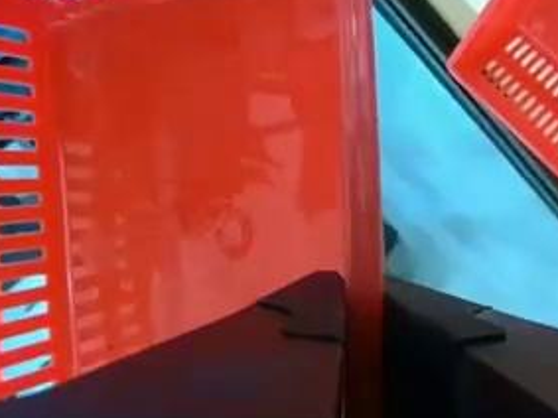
1. How far back from the lens is the point at (x=81, y=170)?
A. 95.0 cm B. 17.2 cm C. 30.4 cm D. 53.7 cm
B. 17.2 cm
2. How far does the point at (x=66, y=348) sit from the point at (x=81, y=170)?
A. 1.4 cm B. 2.6 cm C. 0.7 cm D. 4.7 cm
D. 4.7 cm
3. How far is the point at (x=42, y=93) from the point at (x=20, y=330)?
A. 9.5 cm B. 6.2 cm
B. 6.2 cm
4. From the camera, how far is the point at (x=142, y=8)?
A. 16.5 cm B. 10.2 cm
A. 16.5 cm
5. Tell me how far into the scene the point at (x=66, y=348) sits, measured from the camera.
A. 49.1 cm B. 28.9 cm C. 17.0 cm D. 83.5 cm
C. 17.0 cm
